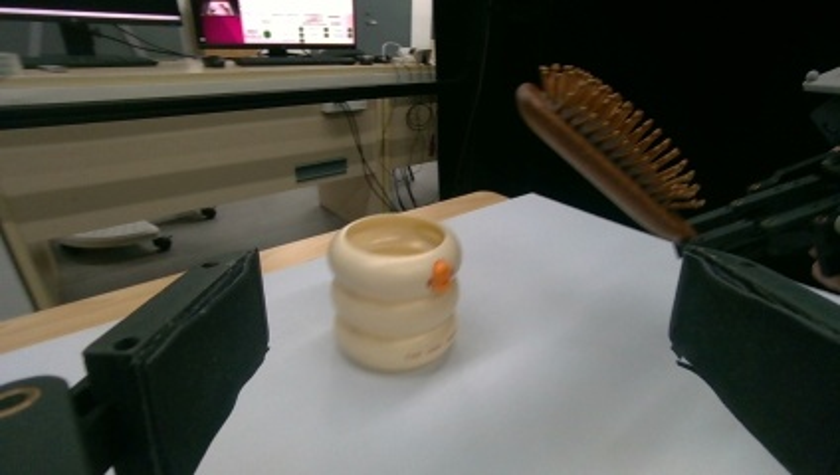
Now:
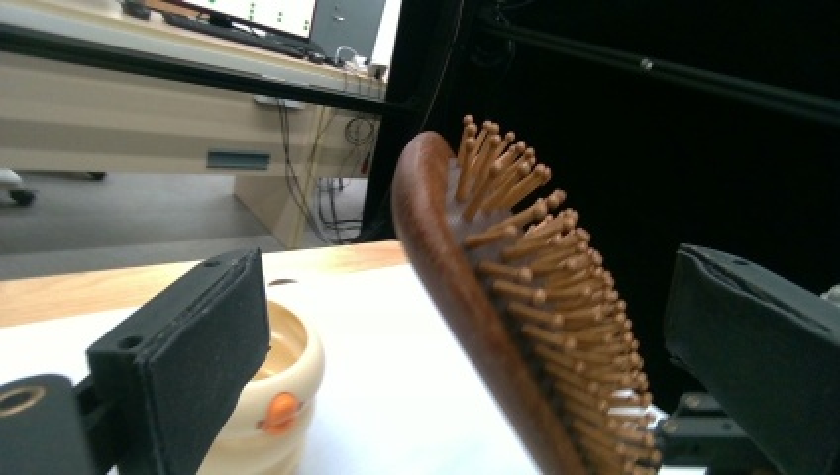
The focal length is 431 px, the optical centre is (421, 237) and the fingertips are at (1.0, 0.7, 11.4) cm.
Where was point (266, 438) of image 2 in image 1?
[432, 300]
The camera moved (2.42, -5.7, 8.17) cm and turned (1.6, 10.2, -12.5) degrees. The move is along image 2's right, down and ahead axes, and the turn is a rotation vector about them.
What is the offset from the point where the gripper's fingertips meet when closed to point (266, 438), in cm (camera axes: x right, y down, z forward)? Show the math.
Same point in image 1: (432, 300)
Lens distortion: small
Without the rotation = (432, 300) rotated by (-1.6, -10.2, 12.5) degrees = (340, 306)
Parallax in y = 306 − 438 = -132 px
Pixels from centre = 306 − 237 = 69 px
Depth = (focal length × move down − pixels from centre × move ahead) / parallax = (431 × (-5.7) − 69 × 8.17) / (-132) = (-2456.7 − 563.73) / (-132) = -3020.43 / (-132) = 22.9 cm
Right of the camera = (x − centre x) × depth / focal length = (266 − 421) × 22.9 / 431 = -8.2 cm
Down from the camera = (y − centre y) × depth / focal length = (438 − 237) × 22.9 / 431 = 10.7 cm
Offset = (right, down, depth) − fingertips = (-8.2, 10.7, 22.9) − (1.0, 0.7, 11.4) = (-9.2, 10.0, 11.5) cm
Is that point where the fingertips would close? no
